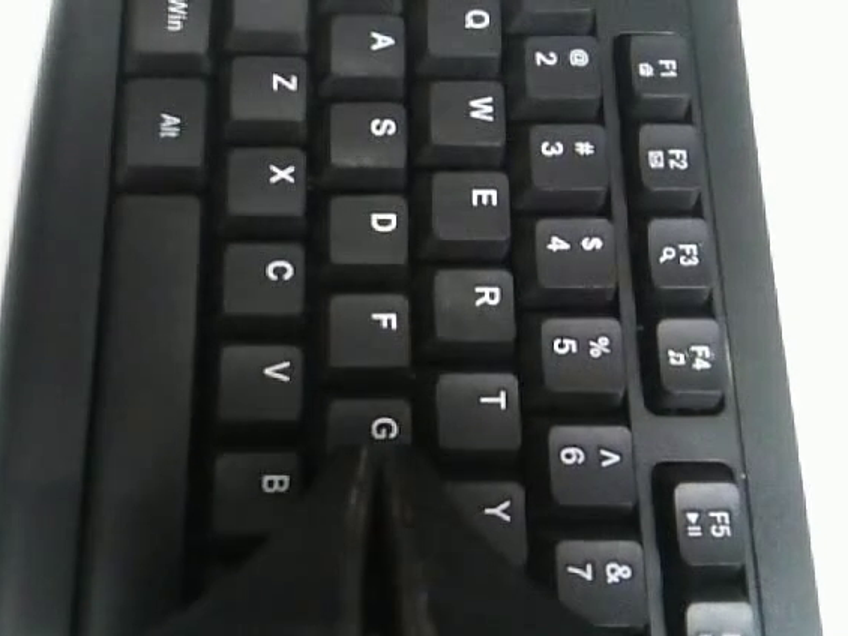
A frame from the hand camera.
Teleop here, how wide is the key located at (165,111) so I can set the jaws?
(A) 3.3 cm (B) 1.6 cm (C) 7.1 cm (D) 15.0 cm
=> B
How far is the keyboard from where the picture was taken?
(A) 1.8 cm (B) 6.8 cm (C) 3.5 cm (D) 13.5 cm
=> D
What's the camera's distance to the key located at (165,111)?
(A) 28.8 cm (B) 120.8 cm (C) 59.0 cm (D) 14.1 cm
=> D
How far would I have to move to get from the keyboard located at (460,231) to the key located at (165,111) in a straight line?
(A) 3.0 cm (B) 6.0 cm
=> B
